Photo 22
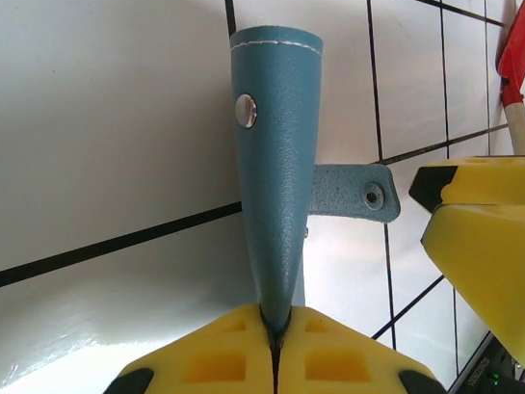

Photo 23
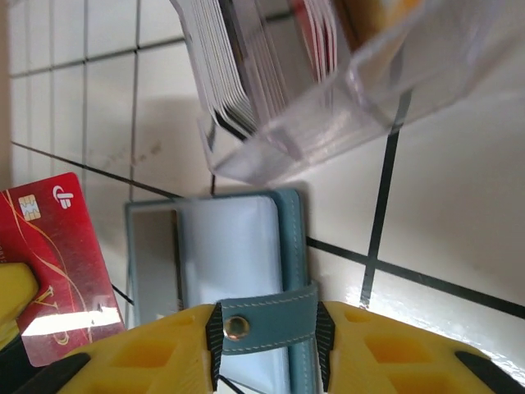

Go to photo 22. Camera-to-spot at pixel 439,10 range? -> Around 266 mm
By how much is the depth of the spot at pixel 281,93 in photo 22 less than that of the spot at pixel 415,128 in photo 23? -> 43 mm
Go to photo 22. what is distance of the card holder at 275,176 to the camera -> Around 74 mm
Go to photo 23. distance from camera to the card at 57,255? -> Around 149 mm
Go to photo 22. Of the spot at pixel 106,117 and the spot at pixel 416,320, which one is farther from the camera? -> The spot at pixel 416,320
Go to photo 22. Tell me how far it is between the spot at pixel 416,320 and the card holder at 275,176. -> Around 232 mm
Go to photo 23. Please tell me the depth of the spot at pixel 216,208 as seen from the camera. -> Around 179 mm
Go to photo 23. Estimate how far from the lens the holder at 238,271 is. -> Around 167 mm
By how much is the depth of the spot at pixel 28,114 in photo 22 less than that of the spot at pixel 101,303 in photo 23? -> 50 mm
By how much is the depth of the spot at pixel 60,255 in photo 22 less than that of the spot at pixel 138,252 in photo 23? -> 125 mm
